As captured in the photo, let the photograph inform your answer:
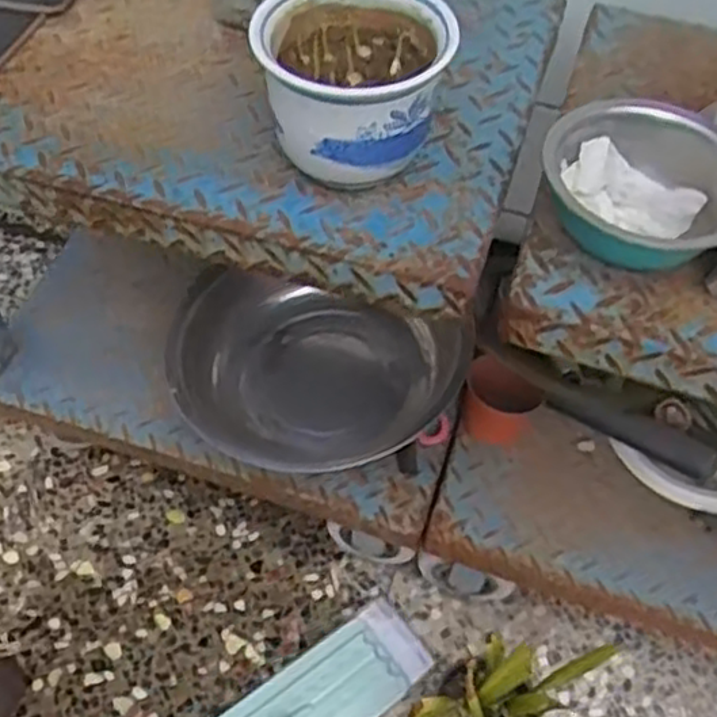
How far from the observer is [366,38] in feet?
2.43

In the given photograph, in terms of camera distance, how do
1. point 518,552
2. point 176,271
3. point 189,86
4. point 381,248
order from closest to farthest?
point 381,248 → point 189,86 → point 518,552 → point 176,271

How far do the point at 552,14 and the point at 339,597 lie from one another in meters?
0.81

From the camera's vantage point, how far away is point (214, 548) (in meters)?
1.30

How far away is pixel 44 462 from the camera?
1.35m

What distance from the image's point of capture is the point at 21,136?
2.589 feet

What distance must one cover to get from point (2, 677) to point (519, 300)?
0.89m

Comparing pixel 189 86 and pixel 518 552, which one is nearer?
pixel 189 86

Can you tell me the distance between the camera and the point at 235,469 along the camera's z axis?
1.12m

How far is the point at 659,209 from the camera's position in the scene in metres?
0.77

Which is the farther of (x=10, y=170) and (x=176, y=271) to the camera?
(x=176, y=271)

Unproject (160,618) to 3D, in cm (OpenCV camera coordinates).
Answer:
(-27.7, 36.3, 123.0)

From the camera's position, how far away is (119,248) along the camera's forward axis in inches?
49.18

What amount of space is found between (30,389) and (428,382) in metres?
0.54

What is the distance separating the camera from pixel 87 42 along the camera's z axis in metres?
0.87

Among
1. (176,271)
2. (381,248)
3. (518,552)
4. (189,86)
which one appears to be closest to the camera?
(381,248)

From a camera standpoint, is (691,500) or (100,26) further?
(691,500)

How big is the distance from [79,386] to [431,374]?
48.0cm

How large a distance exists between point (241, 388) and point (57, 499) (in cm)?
36.8

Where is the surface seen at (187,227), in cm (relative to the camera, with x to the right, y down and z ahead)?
(-14.5, -11.2, 74.1)

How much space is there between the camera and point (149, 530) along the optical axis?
130.5cm

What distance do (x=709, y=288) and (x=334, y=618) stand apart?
2.415ft

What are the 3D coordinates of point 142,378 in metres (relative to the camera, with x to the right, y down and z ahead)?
(-0.290, 0.027, 1.174)
